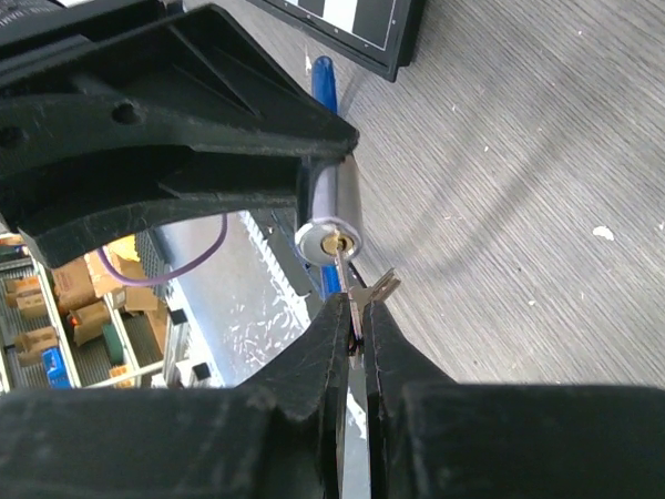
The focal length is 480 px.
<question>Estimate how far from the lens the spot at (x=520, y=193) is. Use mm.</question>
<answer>around 267 millimetres</answer>
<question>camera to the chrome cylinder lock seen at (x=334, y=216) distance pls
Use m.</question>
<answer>around 0.163 metres</answer>
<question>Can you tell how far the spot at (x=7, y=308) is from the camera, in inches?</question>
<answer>around 150.2 inches</answer>
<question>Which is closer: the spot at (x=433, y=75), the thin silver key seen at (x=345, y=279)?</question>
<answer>the thin silver key seen at (x=345, y=279)</answer>
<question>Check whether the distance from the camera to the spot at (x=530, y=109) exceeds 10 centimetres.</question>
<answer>yes</answer>
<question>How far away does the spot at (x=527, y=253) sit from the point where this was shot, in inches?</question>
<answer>around 10.7 inches</answer>
